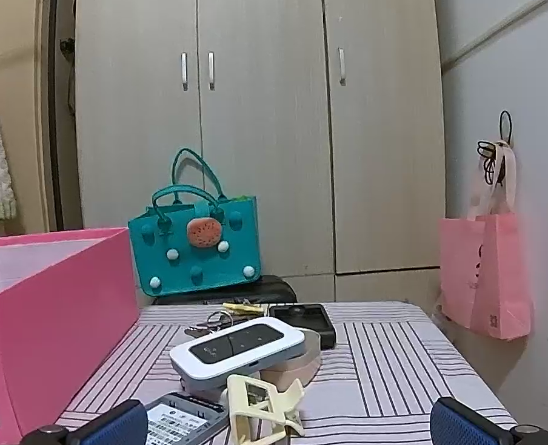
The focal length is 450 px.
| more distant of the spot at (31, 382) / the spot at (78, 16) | spot at (78, 16) |
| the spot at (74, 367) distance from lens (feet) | 1.1 |
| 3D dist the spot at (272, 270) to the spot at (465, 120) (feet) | 2.3 |
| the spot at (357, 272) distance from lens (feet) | 4.3 |
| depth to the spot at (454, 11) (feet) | 4.0 |
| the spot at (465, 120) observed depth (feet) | 4.0 |
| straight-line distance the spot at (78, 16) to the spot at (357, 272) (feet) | 3.7 |
